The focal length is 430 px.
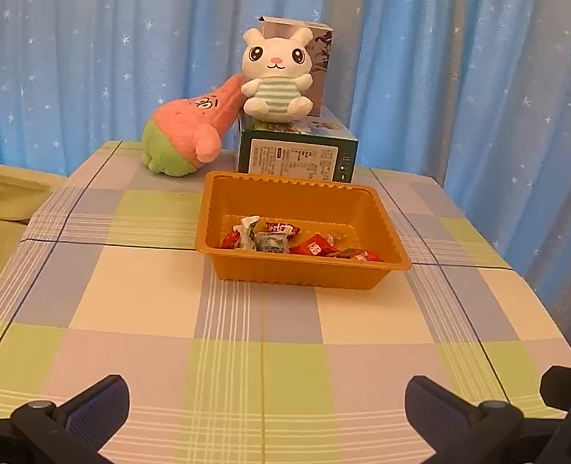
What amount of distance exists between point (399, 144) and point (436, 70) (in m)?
0.228

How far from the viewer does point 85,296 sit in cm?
48.1

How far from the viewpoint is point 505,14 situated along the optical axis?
83.1cm

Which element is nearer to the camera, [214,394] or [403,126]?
[214,394]

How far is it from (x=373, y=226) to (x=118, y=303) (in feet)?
1.265

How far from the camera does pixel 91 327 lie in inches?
17.34

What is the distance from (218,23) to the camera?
0.990m

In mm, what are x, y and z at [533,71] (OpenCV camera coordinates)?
(617, -416, 881)

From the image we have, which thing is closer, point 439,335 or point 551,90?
point 439,335

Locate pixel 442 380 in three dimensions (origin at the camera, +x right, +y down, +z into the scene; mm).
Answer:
(184, 167, 448)

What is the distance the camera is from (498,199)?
1054 millimetres

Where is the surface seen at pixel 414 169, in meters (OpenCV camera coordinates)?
(0.335, -0.166, 1.070)

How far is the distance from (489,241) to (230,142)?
74.6cm

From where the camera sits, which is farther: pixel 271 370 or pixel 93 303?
pixel 93 303

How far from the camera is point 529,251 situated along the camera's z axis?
3.732ft

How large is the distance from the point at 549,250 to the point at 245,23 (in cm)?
106.9

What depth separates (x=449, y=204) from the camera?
89.1 centimetres

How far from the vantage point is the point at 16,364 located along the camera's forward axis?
369mm

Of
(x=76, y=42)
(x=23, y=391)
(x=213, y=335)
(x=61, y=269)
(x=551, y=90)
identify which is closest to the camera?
(x=23, y=391)

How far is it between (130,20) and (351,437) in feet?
3.536

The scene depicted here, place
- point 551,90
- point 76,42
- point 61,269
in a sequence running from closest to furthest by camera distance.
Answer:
point 61,269 < point 551,90 < point 76,42

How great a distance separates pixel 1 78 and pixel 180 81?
2.234ft

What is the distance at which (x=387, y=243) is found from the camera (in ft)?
1.924
